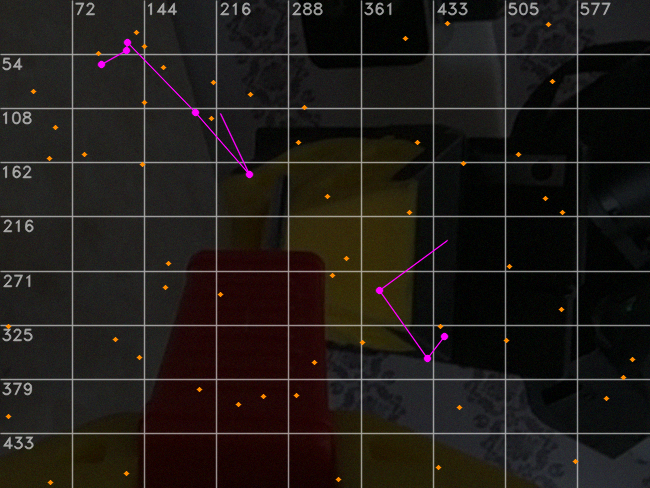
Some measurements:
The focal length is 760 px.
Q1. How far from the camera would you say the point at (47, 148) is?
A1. Its depth is about 17.8 inches.

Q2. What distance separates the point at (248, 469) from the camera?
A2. Around 3.1 inches.

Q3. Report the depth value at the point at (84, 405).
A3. I'd say 16.9 inches.

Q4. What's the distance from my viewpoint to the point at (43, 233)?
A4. About 16.8 inches from the camera.

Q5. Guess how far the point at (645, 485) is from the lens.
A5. 30.3 inches or so.

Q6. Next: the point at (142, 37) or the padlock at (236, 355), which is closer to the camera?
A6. The padlock at (236, 355).

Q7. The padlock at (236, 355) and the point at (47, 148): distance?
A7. Looks like 15.8 inches.

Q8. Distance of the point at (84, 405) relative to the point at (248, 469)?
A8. It comes to 14.9 inches.

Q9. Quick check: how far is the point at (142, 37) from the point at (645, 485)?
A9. It comes to 24.4 inches.

